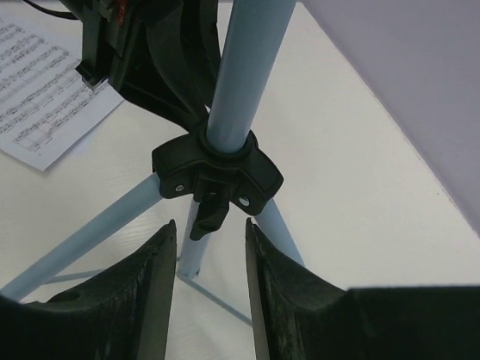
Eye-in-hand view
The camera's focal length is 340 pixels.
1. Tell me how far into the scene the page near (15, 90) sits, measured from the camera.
0.451 meters
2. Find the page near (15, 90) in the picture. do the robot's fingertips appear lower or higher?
lower
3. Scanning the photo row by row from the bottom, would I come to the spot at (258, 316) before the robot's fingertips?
yes
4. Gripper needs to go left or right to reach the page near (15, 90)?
left
